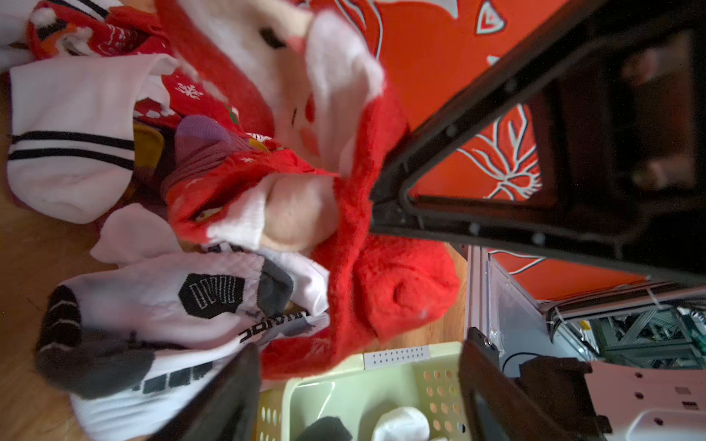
| gripper lateral delta to the green basket seen at [378, 382] | Right by 1.0 in. |
| wrist cam up-down from the gripper axis to the green basket seen at [378, 382] | Down by 7.5 in. |
| the green basket seen at [378, 382] camera depth | 10.8 in. |
